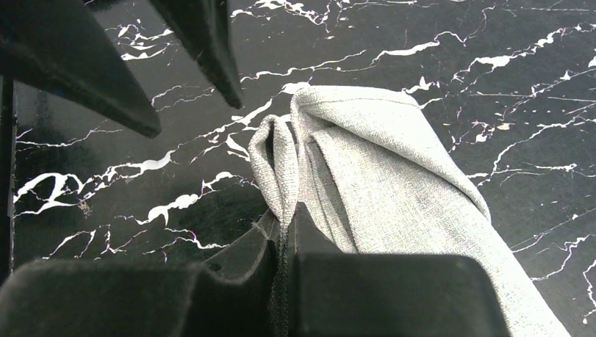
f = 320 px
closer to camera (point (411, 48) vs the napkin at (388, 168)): napkin at (388, 168)
